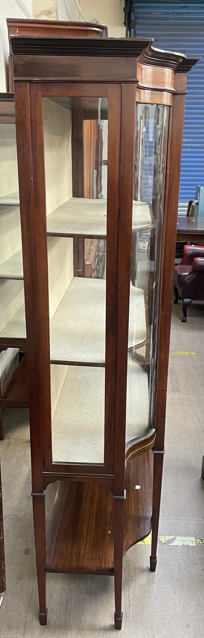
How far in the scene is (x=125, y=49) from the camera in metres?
1.03

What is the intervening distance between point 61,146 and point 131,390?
2.40 ft

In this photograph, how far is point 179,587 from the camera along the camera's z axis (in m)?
1.74

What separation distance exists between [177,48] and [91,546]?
5744 mm

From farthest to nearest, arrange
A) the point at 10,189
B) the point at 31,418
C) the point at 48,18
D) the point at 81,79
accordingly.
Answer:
the point at 48,18, the point at 10,189, the point at 31,418, the point at 81,79

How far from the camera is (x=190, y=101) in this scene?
5.80 metres

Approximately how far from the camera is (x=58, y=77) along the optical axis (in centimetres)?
106

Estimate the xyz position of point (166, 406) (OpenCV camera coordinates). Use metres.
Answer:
(0.42, 0.56, 3.07)

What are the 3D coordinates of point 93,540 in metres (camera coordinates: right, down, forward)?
(-0.03, 0.79, 1.70)

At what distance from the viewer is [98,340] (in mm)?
1337

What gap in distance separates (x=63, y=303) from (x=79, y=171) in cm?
41

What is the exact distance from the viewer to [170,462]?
2492mm

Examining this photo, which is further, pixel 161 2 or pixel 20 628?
pixel 161 2

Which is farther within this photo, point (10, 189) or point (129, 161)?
point (10, 189)

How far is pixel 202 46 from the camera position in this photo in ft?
18.7

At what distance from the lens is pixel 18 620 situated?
162 centimetres

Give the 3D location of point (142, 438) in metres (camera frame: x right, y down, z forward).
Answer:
(0.13, 0.39, 1.56)

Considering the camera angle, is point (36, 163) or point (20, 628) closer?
point (36, 163)

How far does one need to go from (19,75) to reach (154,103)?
37 centimetres

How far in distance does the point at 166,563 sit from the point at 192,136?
5.27 metres

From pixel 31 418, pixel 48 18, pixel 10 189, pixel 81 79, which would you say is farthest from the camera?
pixel 48 18

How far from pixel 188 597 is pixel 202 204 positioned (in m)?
4.75

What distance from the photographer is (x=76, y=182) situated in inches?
51.2
